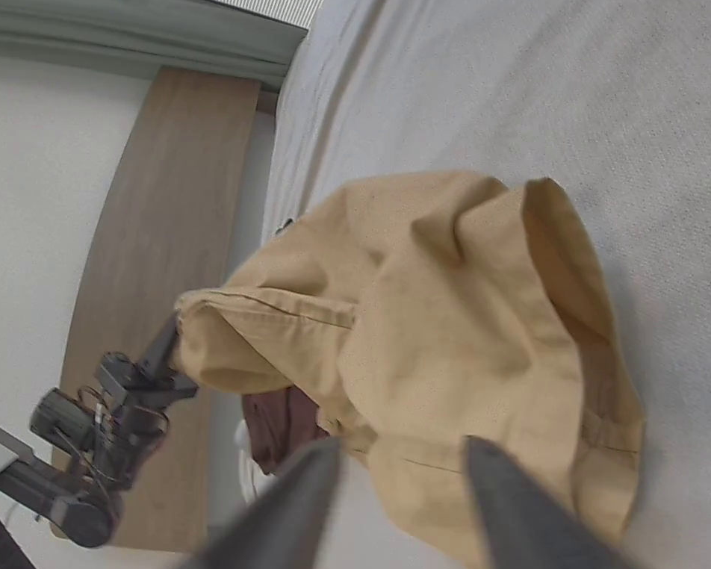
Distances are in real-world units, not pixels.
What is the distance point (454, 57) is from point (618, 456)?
12.34 inches

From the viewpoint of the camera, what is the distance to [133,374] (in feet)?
1.222

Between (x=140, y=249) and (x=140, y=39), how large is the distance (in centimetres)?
73.5

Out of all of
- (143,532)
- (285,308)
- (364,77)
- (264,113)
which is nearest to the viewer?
(285,308)

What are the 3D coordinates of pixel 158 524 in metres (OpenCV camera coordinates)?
(-0.480, 0.581, 0.822)

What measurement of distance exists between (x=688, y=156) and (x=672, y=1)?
81 millimetres

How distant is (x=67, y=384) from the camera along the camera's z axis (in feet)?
2.818

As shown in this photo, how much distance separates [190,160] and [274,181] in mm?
346

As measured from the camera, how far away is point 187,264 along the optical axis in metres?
1.064

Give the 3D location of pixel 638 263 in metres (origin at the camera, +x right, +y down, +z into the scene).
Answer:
(0.122, -0.006, 0.142)

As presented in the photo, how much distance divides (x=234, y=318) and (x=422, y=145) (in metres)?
0.220

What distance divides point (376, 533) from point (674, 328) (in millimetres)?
305

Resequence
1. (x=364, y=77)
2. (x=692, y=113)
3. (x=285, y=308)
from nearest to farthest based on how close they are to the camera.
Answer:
(x=692, y=113)
(x=285, y=308)
(x=364, y=77)

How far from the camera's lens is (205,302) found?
33.6 cm

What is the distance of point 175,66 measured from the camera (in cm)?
123.3

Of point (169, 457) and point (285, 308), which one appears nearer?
point (285, 308)

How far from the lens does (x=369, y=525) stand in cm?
33.6

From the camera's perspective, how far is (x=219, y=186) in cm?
117.2

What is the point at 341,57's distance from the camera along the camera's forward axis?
64.1 centimetres

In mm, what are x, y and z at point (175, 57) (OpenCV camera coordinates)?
(-656, -775, 1173)

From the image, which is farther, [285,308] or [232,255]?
[232,255]

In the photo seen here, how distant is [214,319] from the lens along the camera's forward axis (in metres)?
0.342

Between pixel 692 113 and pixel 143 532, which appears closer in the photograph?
pixel 692 113
